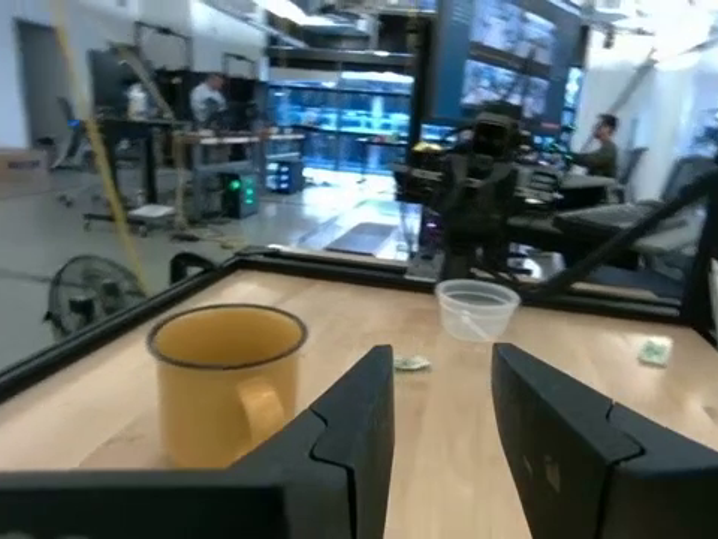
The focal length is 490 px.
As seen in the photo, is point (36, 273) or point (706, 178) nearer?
point (706, 178)

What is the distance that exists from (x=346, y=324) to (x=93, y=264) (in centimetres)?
144.8

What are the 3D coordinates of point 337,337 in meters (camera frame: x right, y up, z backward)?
(-0.026, -0.083, -0.597)

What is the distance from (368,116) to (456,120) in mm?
4216

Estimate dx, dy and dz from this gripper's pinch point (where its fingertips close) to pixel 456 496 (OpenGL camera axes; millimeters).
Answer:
(53, -145, -237)

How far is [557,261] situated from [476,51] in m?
0.654

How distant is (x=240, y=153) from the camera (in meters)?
5.512

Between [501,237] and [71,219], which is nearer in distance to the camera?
[501,237]

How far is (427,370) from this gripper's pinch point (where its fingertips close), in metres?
0.431

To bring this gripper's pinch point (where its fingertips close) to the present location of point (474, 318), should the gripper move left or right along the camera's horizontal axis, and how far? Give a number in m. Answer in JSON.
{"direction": "right", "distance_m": 0.127}

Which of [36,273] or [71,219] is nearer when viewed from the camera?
[36,273]

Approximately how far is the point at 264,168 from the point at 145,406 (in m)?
5.351

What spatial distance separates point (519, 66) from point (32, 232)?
14.516 feet

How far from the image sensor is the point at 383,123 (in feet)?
17.405

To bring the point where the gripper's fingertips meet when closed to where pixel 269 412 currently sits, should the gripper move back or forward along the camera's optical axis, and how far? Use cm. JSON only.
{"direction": "forward", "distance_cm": 20.6}

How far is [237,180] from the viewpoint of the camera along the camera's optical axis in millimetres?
5175

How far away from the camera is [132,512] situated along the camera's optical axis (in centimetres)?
3.7

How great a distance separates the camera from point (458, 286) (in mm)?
662

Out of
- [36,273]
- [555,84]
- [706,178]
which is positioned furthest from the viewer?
[36,273]

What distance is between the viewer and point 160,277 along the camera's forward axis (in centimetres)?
343.9

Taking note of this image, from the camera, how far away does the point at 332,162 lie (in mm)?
5575

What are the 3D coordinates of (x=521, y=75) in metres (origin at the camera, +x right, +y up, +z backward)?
(0.496, 0.592, -1.447)

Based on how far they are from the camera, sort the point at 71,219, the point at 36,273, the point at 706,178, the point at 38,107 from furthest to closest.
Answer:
the point at 38,107, the point at 71,219, the point at 36,273, the point at 706,178

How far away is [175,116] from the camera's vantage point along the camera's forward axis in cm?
509.3

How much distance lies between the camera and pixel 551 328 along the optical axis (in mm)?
659

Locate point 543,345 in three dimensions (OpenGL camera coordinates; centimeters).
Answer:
(23.8, -9.7, -60.7)

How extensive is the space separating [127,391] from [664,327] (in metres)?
0.706
